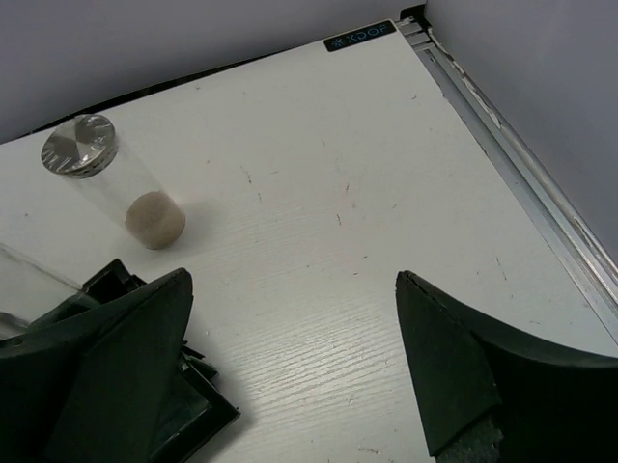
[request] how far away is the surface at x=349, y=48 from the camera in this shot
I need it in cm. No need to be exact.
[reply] 57 cm
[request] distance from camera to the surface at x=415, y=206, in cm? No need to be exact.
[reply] 42 cm
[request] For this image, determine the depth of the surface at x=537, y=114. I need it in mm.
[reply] 441 mm
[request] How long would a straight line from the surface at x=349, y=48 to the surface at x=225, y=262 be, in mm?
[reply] 382 mm
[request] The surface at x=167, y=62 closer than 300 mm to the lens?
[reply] nope
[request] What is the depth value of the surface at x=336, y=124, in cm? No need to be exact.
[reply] 50 cm
